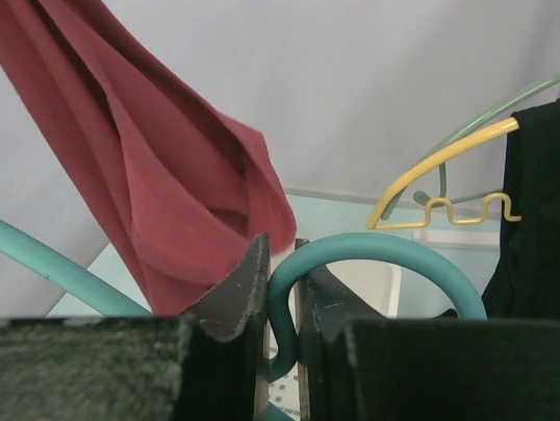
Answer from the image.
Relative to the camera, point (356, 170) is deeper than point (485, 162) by 13.7 cm.
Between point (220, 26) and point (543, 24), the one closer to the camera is point (543, 24).
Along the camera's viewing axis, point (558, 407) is 3.0 cm out.
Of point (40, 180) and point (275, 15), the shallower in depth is point (275, 15).
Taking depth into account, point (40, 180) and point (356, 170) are 70.3 cm apart.
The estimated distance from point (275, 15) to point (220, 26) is 12.2 cm.
